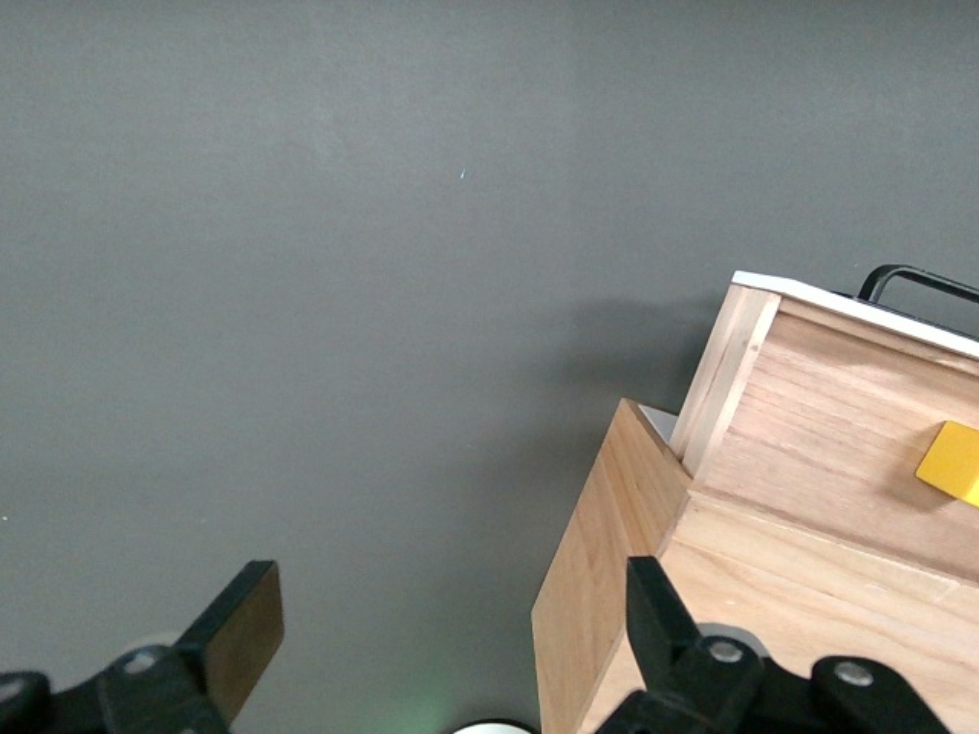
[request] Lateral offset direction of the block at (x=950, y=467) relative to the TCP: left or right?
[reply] right
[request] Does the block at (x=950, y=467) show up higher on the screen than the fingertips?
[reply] yes
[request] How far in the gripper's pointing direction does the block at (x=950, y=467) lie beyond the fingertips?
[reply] around 26.4 cm
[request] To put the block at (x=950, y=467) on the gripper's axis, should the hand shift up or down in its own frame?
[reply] down
